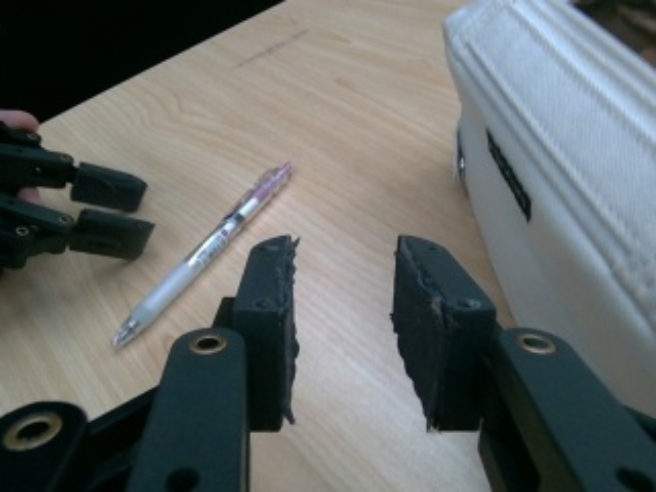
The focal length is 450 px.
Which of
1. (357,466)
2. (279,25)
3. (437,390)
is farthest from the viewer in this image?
(279,25)

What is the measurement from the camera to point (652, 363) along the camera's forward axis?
0.329ft

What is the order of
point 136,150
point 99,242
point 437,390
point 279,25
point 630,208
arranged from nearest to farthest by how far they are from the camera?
1. point 437,390
2. point 630,208
3. point 99,242
4. point 136,150
5. point 279,25

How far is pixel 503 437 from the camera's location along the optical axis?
72 millimetres

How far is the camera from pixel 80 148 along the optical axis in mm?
334

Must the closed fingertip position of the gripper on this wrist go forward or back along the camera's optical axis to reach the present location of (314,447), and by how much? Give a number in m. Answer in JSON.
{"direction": "forward", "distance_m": 0.064}

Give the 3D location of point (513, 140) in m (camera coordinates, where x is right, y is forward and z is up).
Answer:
(0.061, 0.149, 0.035)

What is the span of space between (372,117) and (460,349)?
265 millimetres

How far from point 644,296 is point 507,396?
0.06 metres

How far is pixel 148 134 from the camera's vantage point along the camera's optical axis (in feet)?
1.10

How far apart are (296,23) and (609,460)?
458 mm

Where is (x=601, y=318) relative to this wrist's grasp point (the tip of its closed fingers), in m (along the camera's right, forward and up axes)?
(0.066, 0.003, -0.012)

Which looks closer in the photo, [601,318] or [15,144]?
[601,318]

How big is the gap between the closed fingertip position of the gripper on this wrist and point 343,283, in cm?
11.6

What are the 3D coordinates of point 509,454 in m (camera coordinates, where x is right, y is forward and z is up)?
(0.028, 0.069, -0.032)

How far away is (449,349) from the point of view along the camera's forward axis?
7.7cm

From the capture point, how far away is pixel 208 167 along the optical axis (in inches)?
11.88

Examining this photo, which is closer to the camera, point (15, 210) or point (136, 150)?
point (15, 210)

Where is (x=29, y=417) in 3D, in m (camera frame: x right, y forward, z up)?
(-0.039, 0.056, -0.022)

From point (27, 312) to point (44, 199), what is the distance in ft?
0.31

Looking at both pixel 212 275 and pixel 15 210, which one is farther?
pixel 212 275

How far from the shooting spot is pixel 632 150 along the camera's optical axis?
0.11 meters

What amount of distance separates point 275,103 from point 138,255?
0.17 m

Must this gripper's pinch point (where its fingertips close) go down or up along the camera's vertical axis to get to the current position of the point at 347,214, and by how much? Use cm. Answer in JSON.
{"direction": "up", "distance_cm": 2.5}

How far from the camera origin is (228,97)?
1.175ft

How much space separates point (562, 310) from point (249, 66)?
1.119 ft

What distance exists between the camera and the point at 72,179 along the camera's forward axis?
0.25m
